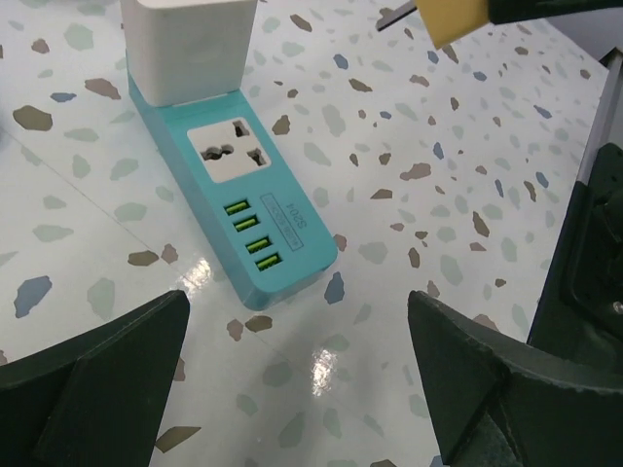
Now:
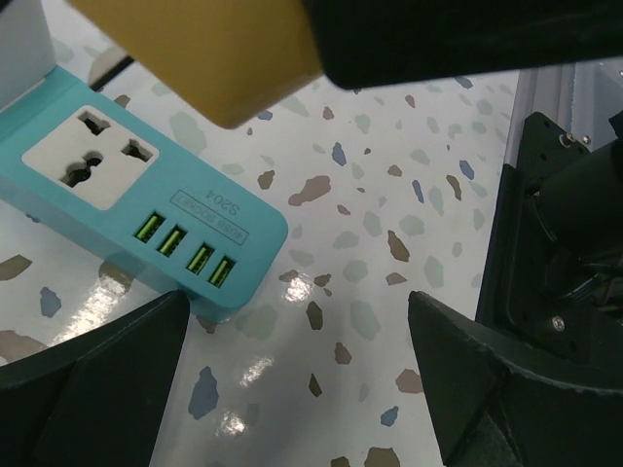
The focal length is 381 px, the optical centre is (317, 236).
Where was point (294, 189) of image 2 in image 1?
[404, 168]
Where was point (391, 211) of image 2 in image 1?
[477, 198]
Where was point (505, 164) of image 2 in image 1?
[577, 181]
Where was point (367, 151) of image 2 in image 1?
[460, 152]
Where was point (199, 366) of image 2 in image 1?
[333, 270]
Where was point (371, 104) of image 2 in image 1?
[465, 119]
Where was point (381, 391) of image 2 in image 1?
hidden
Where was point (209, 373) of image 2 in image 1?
[339, 276]
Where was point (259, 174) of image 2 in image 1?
[380, 154]
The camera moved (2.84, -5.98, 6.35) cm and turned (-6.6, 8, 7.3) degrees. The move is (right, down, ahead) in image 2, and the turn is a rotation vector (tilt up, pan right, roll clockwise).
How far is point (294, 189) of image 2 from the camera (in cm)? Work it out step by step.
In image 1: (404, 168)
Lens distortion: small
With the camera's turn undone = (404, 168) rotated by (6.6, -8, -7.3) degrees = (339, 116)
Shift in y = 116 - 189 = -73 px
Pixels from centre = 116 - 236 = -120 px
Depth = (focal length * move down - pixels from centre * move ahead) / shift = (381 * (-5.98) - (-120) * 6.35) / (-73) = (-2278.38 - (-762)) / (-73) = -1516.38 / (-73) = 20.8 cm
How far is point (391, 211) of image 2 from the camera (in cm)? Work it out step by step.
In image 1: (477, 198)
Lens distortion: small
With the camera's turn undone = (477, 198) rotated by (6.6, -8, -7.3) degrees = (412, 139)
Shift in y = 139 - 211 = -72 px
Pixels from centre = 139 - 236 = -97 px
Depth = (focal length * move down - pixels from centre * move ahead) / shift = (381 * (-5.98) - (-97) * 6.35) / (-72) = (-2278.38 - (-615.95)) / (-72) = -1662.43 / (-72) = 23.1 cm
